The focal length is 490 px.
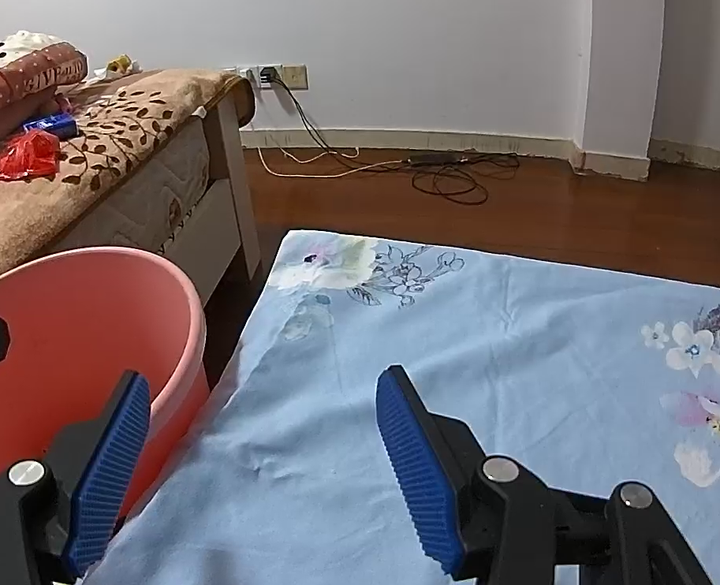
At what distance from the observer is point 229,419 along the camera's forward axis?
248 mm

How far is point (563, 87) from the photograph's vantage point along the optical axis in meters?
1.497

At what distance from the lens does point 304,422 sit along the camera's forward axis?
256 mm

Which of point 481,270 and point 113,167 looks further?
point 113,167

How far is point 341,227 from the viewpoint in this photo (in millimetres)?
1347

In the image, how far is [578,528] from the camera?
0.070 m

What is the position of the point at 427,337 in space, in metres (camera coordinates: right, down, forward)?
(0.044, 0.028, 0.308)

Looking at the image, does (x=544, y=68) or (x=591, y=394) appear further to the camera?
(x=544, y=68)

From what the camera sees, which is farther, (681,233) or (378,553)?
(681,233)

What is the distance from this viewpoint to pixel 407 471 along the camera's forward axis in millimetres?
95

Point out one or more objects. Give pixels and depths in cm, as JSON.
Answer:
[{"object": "blue floral cloth", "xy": [531, 385], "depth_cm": 27.6}]

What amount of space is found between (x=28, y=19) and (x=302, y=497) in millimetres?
2270

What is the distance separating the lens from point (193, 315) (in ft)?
0.887

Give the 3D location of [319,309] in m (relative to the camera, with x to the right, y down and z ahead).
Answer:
(-0.027, 0.011, 0.323)

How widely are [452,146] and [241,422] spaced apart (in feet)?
5.248

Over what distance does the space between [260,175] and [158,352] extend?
134.5 cm

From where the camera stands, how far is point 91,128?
2.050 feet

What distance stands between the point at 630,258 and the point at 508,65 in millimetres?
762
